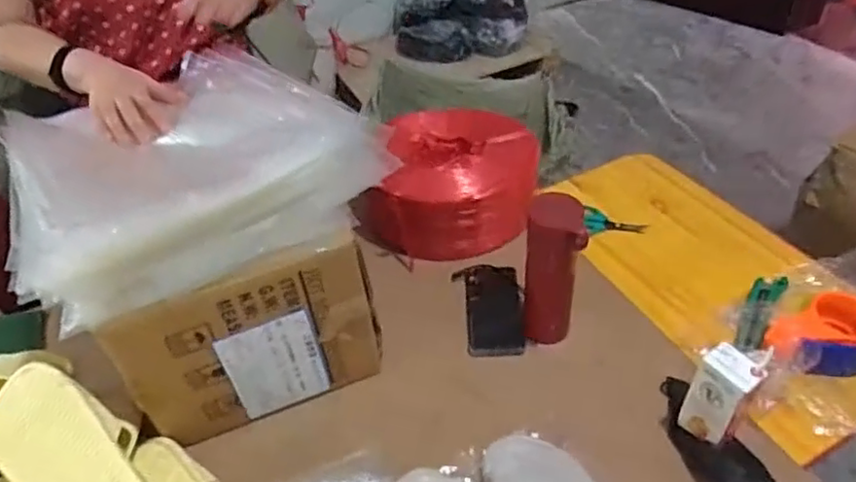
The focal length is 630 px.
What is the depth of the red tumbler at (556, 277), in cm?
80.3
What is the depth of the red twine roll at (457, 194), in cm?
103.8
